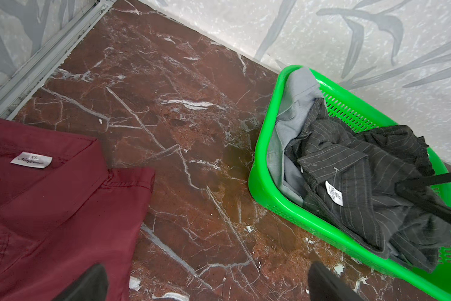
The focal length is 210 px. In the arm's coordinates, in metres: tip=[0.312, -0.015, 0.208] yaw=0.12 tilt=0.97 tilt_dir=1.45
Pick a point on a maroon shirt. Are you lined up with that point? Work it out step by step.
Maroon shirt: pixel (16, 226)
Where the gripper would land if lowered vertically: (156, 272)
Offset right in the picture ≈ -0.147 m
Offset up in the picture ≈ 0.041 m
Picture right, in the arm's axes = (cos(yaw), sin(yaw)) = (cos(0.12), sin(0.12)) = (0.993, 0.120)
Picture up, in the arm's axes = (-sin(yaw), cos(yaw)) = (-0.120, 0.993)
Move = offset right × picture right + offset up × picture up = -0.147 × (0.993, 0.120) + 0.041 × (-0.120, 0.993) = (-0.151, 0.023) m
Goal = tip + move = (0.312, -0.015) + (-0.151, 0.023) = (0.161, 0.008) m
Distance to move = √((-0.151)² + 0.023²) = 0.153 m
Lined up (within 0.02 m)? 0.153 ≥ 0.02, so no
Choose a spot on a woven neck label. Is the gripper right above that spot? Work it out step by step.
Woven neck label: pixel (29, 159)
Where the gripper would land if lowered vertically: (156, 272)
Offset right in the picture ≈ -0.163 m
Offset up in the picture ≈ 0.113 m
Picture right, in the arm's axes = (cos(yaw), sin(yaw)) = (cos(0.12), sin(0.12)) = (0.993, 0.120)
Picture up, in the arm's axes = (-sin(yaw), cos(yaw)) = (-0.120, 0.993)
Move = offset right × picture right + offset up × picture up = -0.163 × (0.993, 0.120) + 0.113 × (-0.120, 0.993) = (-0.175, 0.093) m
Goal = tip + move = (0.312, -0.015) + (-0.175, 0.093) = (0.137, 0.078) m
Distance to move = √((-0.175)² + 0.093²) = 0.198 m
Lined up (within 0.02 m)? 0.198 ≥ 0.02, so no
